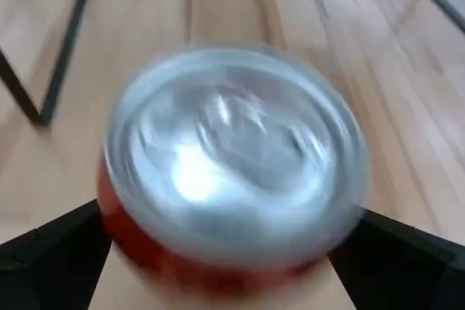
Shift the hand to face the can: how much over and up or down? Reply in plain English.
Pointing the fingers straight at the can calls for a shift of 0 millimetres right and 25 millimetres up.
